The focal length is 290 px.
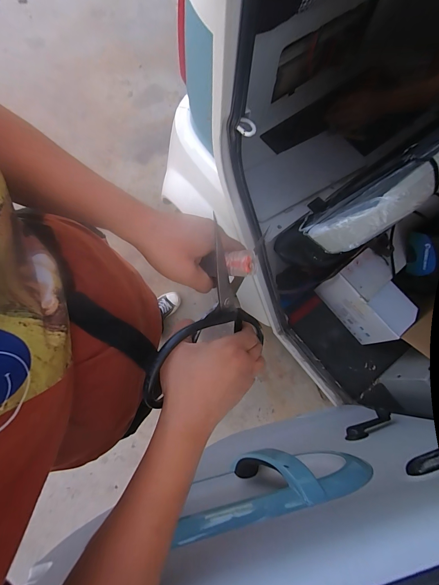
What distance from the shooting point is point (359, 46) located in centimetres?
96.0

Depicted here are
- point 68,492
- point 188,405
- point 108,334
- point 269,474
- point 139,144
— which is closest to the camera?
point 188,405

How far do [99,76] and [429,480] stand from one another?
8.281 feet

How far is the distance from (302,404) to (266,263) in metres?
0.735

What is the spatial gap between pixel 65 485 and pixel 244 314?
1.351m

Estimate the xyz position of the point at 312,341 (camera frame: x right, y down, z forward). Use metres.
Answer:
(0.357, 0.190, 1.118)

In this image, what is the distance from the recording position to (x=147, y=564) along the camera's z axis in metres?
0.226

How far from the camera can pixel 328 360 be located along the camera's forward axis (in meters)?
1.089

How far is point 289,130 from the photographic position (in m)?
1.008

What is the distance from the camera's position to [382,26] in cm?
89.8

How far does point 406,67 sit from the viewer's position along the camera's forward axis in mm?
932

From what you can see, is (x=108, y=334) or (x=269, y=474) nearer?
(x=108, y=334)

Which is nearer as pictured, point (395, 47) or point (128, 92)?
point (395, 47)

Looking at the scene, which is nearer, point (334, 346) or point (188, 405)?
point (188, 405)

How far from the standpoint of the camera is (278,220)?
89.0 centimetres

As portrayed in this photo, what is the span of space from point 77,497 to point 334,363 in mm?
1168

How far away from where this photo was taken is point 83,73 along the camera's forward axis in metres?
1.931

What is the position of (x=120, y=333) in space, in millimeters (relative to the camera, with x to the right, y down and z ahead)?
(-109, 46, 321)

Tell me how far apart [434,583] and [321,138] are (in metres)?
1.057

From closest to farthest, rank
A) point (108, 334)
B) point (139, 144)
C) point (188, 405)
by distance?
point (188, 405)
point (108, 334)
point (139, 144)

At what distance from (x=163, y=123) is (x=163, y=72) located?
481 millimetres

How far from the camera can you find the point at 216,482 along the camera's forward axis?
20.83 inches

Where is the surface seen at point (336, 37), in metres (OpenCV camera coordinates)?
(0.385, -0.836, 0.959)
